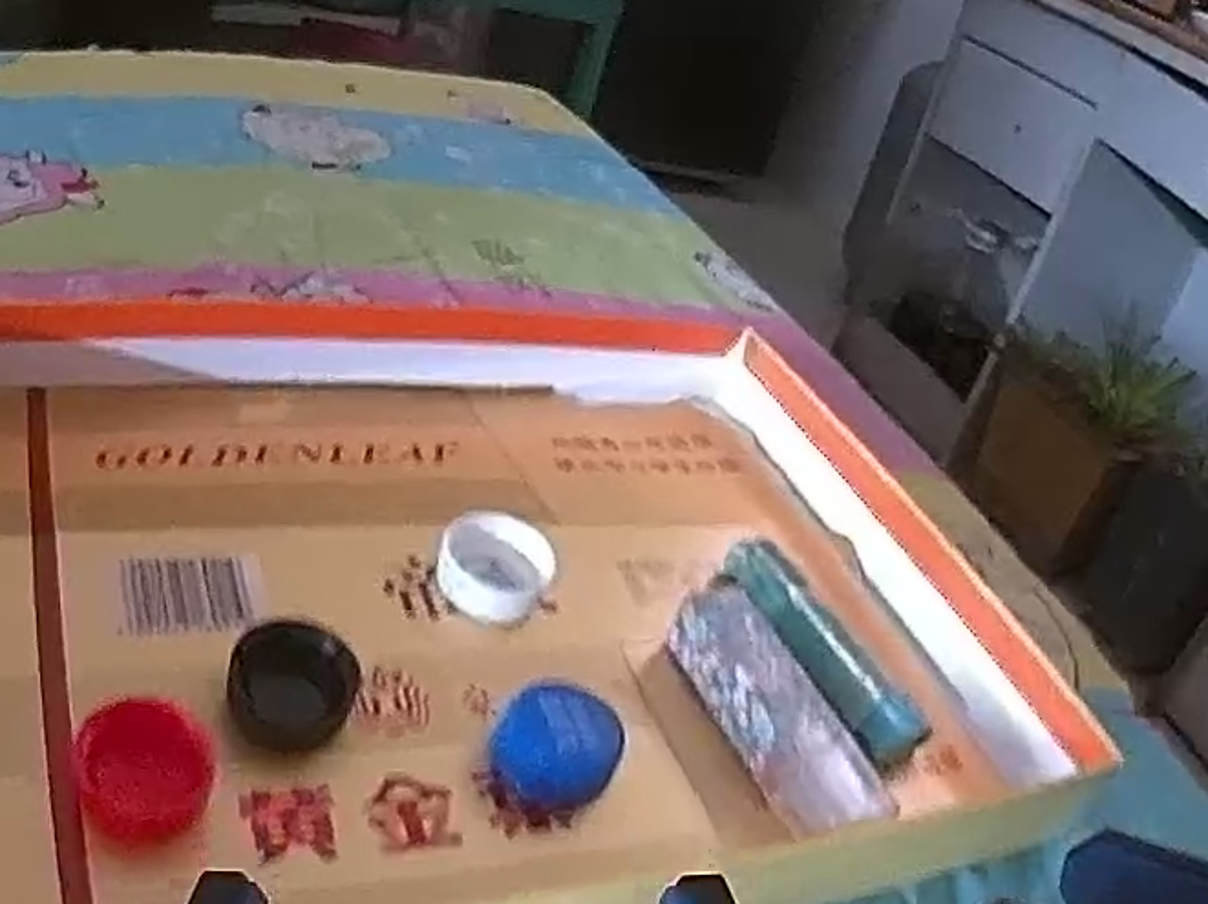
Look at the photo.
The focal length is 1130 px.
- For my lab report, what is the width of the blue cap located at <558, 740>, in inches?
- Approx. 1.2 in
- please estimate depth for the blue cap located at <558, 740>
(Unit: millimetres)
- Approx. 257 mm
